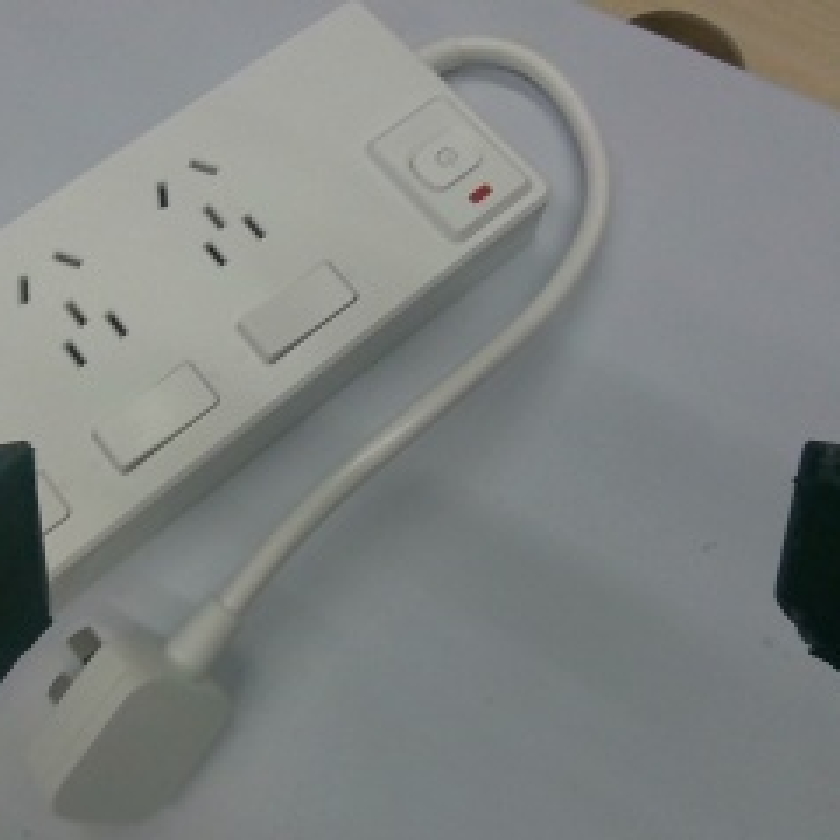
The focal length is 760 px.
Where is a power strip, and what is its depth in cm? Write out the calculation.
Location: (173, 306)
Endpoints: (42, 205), (223, 475)
Apparent span = sqrt((223 - 42)^2 + (475 - 205)^2) = 325 px
Real span: about 8.8 cm
Depth = focal length * real span / apparent span = 760 * 8.8 / 325 = 20.6 cm
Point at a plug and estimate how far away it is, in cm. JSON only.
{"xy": [124, 740], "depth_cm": 15.4}
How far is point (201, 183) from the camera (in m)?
0.20
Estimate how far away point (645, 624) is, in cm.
19.2
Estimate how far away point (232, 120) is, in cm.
21.1
